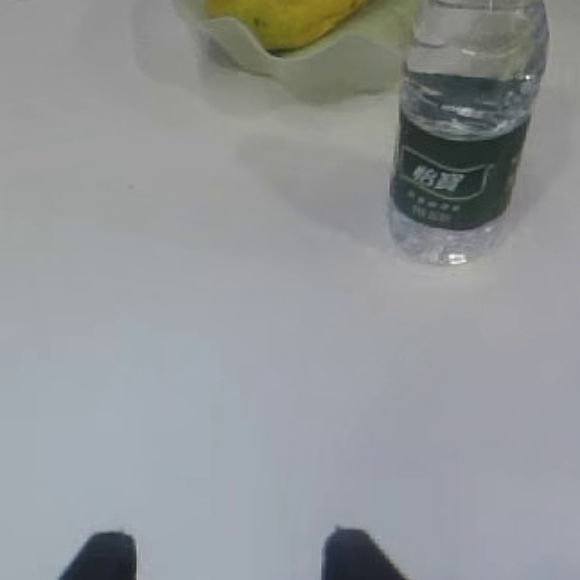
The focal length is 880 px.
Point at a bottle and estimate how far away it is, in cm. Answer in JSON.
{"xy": [474, 63], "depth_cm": 36.8}
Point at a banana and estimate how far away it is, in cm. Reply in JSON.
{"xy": [295, 13], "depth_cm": 55.4}
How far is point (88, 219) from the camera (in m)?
0.495
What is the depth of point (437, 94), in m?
0.383
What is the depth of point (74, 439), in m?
0.404
